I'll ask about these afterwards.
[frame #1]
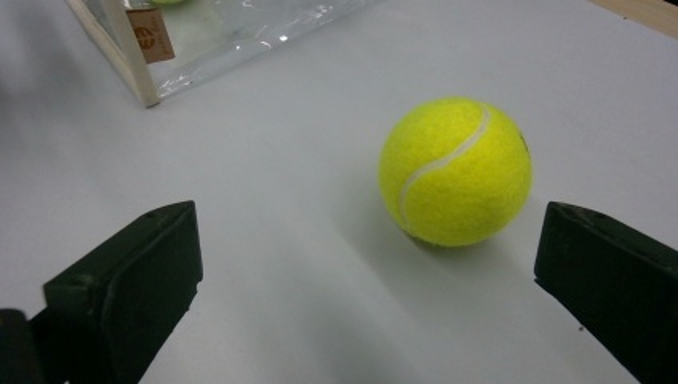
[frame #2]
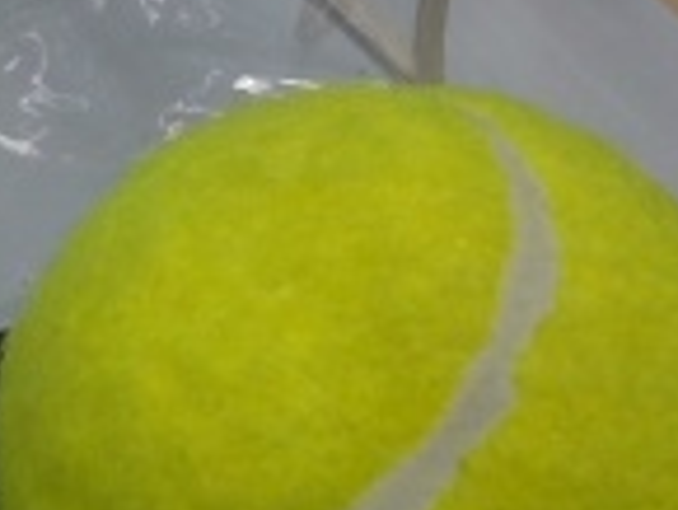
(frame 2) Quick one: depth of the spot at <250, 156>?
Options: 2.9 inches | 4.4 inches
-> 2.9 inches
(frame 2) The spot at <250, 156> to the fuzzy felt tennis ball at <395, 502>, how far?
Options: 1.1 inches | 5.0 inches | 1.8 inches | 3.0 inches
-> 1.1 inches
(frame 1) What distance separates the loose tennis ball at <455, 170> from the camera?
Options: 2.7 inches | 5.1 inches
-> 5.1 inches
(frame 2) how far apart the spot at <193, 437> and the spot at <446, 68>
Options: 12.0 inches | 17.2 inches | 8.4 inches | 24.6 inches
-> 12.0 inches
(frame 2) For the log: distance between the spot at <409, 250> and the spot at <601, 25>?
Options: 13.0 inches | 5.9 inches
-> 13.0 inches
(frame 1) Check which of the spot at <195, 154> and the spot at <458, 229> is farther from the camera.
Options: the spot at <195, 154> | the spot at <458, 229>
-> the spot at <195, 154>
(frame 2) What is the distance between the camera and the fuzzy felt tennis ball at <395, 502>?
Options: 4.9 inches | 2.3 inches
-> 2.3 inches
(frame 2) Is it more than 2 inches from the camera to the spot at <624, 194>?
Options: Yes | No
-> Yes
